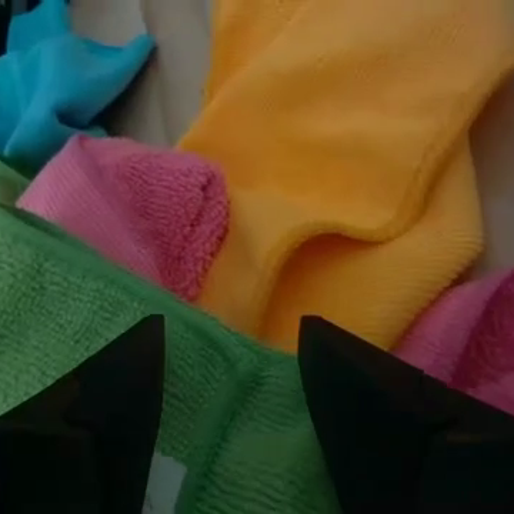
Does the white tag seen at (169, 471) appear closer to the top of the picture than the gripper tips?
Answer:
No.
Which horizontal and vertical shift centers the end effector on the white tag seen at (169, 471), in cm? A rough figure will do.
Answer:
2 centimetres left, 3 centimetres down.
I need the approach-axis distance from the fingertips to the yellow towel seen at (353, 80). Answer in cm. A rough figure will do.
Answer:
Approx. 8 centimetres.
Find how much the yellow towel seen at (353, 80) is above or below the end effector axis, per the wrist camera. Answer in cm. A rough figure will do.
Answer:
6 centimetres up.
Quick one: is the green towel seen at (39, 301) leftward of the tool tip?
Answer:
Yes.
